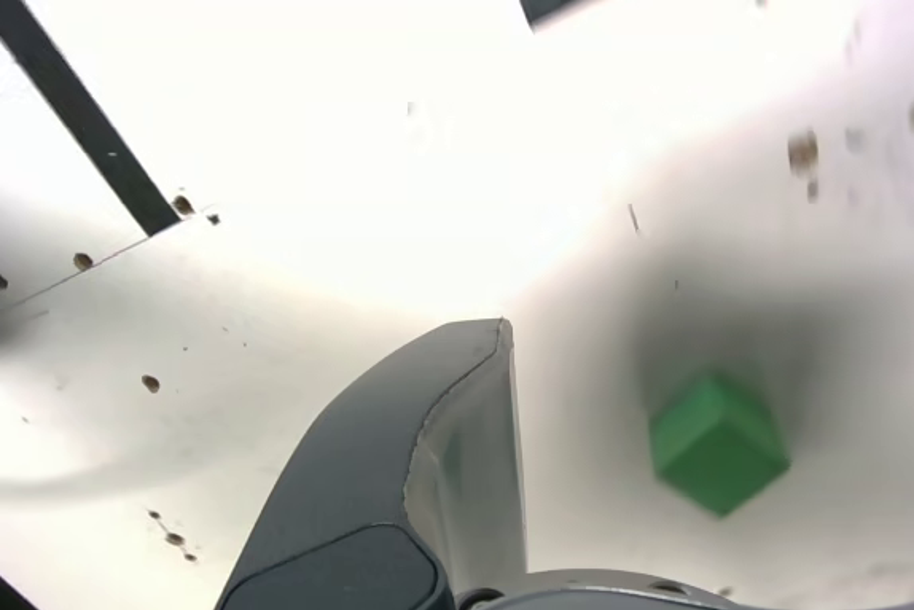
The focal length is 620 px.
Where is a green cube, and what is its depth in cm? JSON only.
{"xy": [717, 441], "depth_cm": 25.3}
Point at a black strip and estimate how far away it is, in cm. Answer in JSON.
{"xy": [121, 171], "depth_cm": 26.1}
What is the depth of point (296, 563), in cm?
7.2
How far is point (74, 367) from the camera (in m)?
0.321
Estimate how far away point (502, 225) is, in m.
0.253
